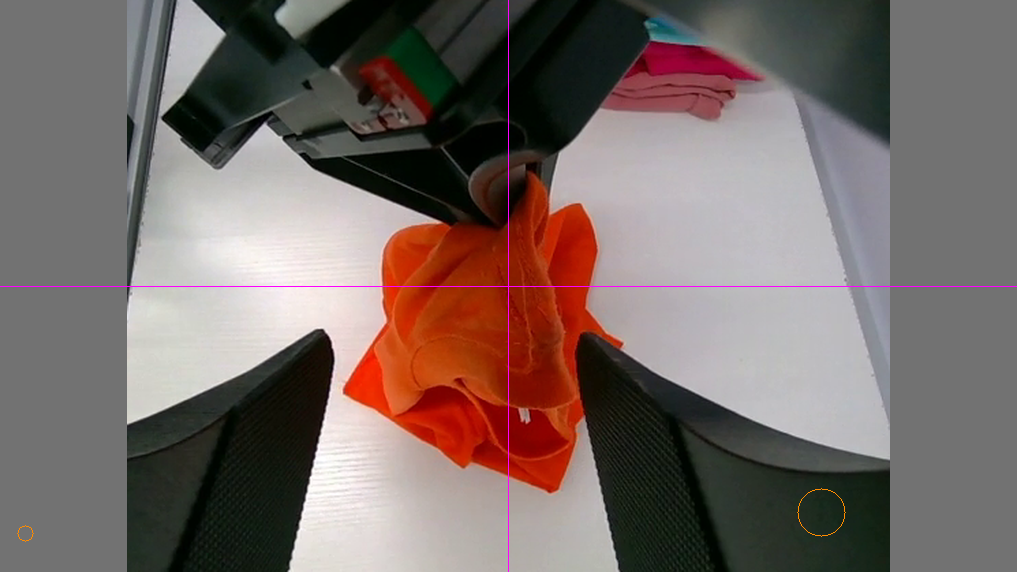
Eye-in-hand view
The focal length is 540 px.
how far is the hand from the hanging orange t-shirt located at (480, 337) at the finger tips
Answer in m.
0.008
